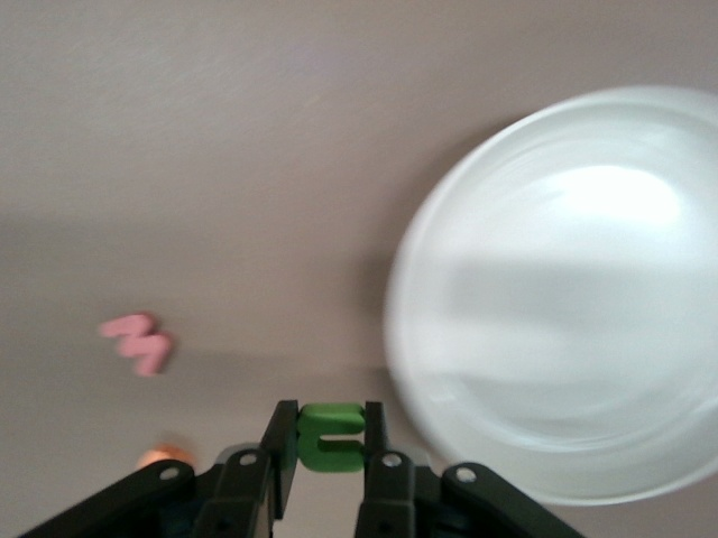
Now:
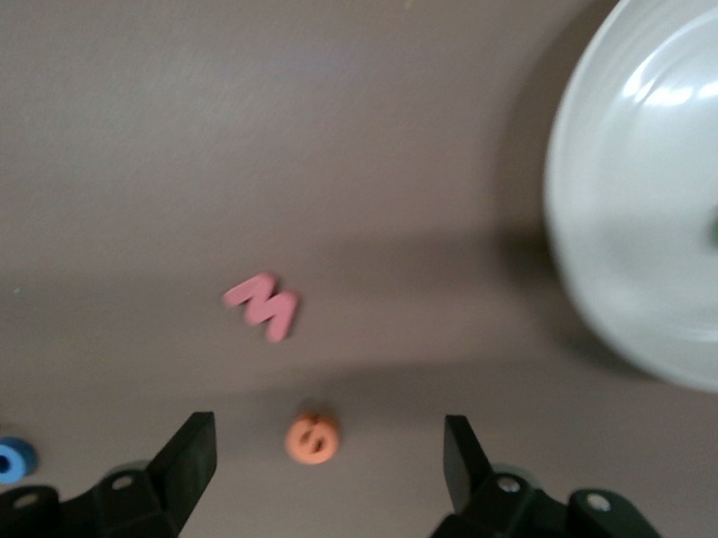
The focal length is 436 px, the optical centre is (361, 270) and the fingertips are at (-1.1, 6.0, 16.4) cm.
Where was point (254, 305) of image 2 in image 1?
[128, 340]
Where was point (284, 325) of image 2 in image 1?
[155, 363]
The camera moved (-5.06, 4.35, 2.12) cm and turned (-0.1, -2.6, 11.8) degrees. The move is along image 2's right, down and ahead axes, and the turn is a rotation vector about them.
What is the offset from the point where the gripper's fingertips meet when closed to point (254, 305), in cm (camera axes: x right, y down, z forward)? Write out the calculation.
In image 1: (128, 340)
Lens distortion: small
With the camera's turn undone = (128, 340) rotated by (0.1, 2.6, -11.8) degrees = (171, 381)
Shift in x = 171 − 254 = -83 px
Pixels from centre = 171 − 361 = -190 px
Depth = (focal length × move right − pixels from centre × move ahead) / shift = (436 × (-5.06) − (-190) × 2.12) / (-83) = (-2206.16 − (-402.8)) / (-83) = -1803.36 / (-83) = 21.7 cm
Right of the camera = (x − centre x) × depth / focal length = (254 − 361) × 21.7 / 436 = -5.3 cm
Down from the camera = (y − centre y) × depth / focal length = (305 − 270) × 21.7 / 436 = 1.7 cm
From the fingertips = (right, down, depth) − fingertips = (-5.3, 1.7, 21.7) − (-1.1, 6.0, 16.4) = (-4.2, -4.3, 5.3) cm
Between the fingers? no
